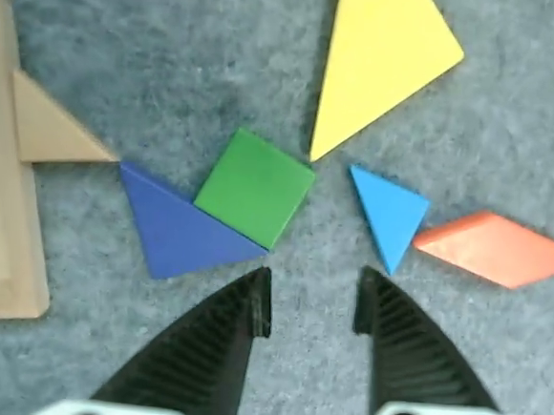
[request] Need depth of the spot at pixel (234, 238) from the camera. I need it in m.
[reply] 0.171 m
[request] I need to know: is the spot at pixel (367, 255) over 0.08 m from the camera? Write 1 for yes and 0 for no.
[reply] 1
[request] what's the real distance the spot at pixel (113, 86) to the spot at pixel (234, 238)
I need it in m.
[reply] 0.074 m
